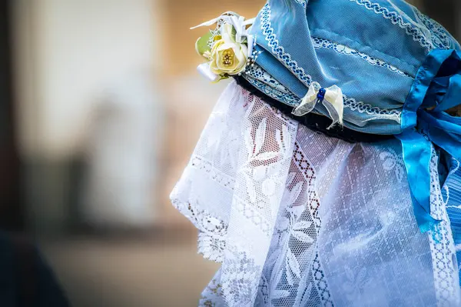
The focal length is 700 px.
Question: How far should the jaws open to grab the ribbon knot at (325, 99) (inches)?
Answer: Around 1.7 in

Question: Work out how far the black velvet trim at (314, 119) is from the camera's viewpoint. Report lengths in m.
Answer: Around 0.768 m

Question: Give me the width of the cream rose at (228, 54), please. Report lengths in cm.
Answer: Around 3.9 cm

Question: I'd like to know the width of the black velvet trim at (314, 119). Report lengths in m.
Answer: Around 0.017 m

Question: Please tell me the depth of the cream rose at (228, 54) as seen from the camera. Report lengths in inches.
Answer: Around 29.3 in

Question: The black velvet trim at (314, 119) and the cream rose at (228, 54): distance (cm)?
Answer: Around 11.8 cm

